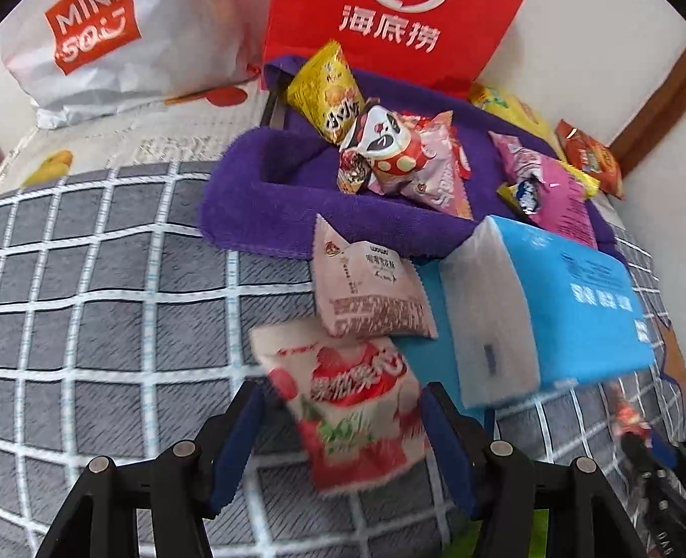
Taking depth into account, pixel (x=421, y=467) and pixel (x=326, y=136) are 211 mm apart.
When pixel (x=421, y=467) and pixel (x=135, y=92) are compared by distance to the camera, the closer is pixel (x=421, y=467).
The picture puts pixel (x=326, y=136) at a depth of 205 mm.
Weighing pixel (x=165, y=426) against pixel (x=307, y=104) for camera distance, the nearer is pixel (x=165, y=426).
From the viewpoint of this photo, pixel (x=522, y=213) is 219 mm away.
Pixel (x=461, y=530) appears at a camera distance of 106 mm.
